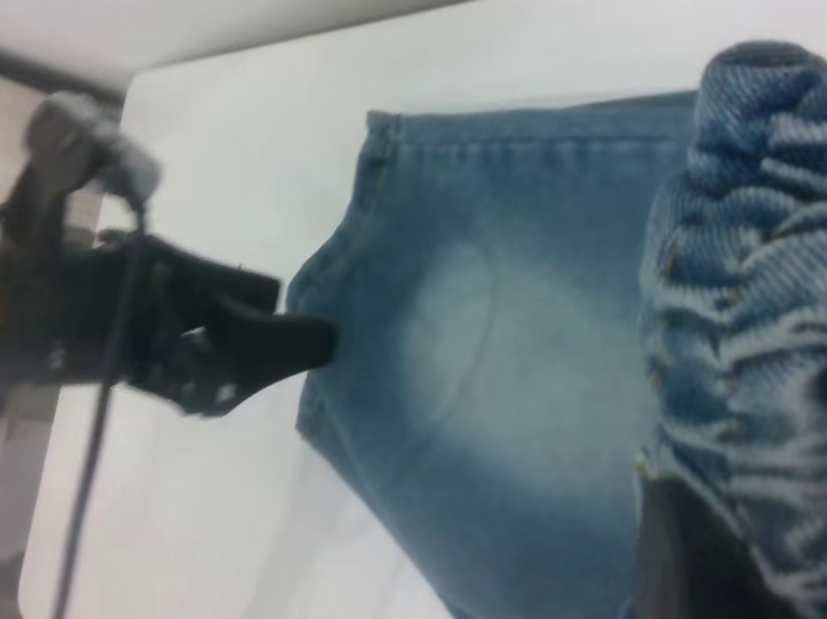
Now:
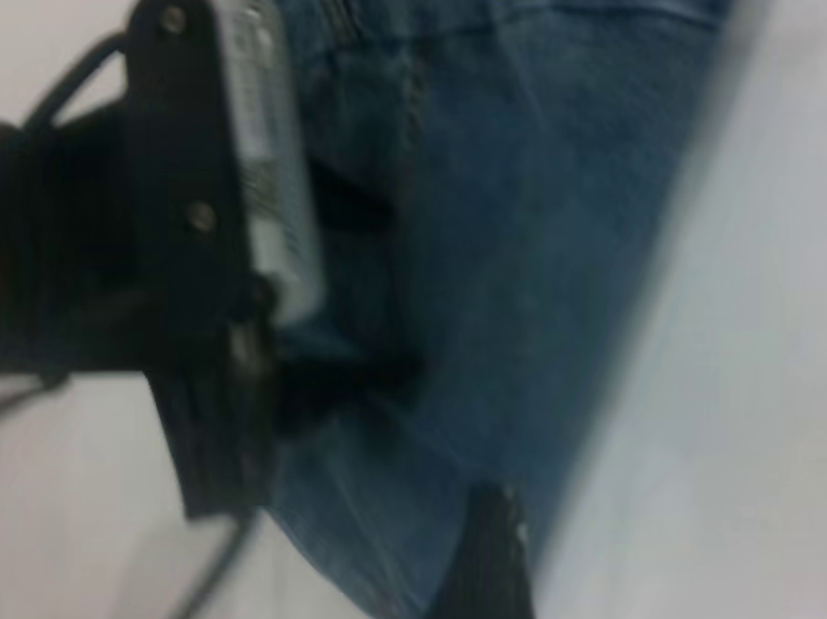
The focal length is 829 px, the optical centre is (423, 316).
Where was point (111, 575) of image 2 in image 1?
out of view
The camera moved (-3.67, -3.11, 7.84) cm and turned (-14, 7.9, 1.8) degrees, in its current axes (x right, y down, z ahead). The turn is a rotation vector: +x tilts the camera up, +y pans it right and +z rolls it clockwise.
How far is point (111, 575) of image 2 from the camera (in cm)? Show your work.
In image 1: out of view, so can't triangulate
Estimated depth ≈ 49.9 cm
